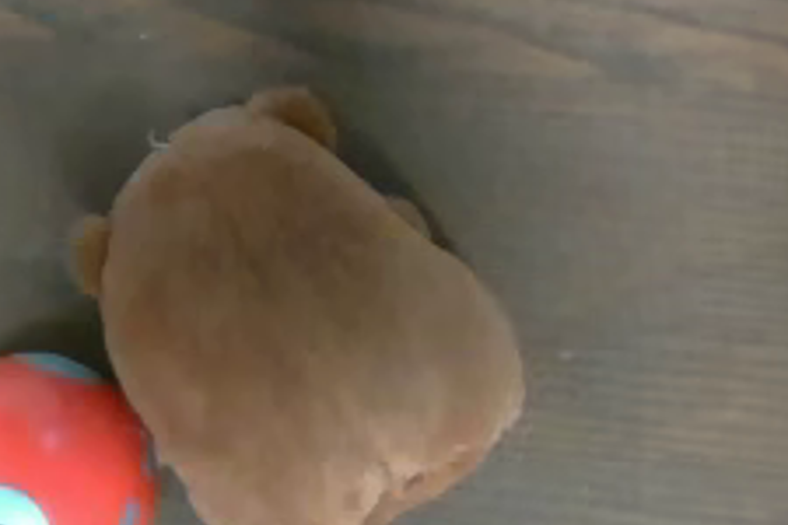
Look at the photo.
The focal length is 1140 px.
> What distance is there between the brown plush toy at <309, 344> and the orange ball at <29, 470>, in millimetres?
68 mm.
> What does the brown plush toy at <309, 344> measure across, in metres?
0.07 m.
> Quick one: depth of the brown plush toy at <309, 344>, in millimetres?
226 mm.
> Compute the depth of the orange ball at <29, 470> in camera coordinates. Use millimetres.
245 mm.
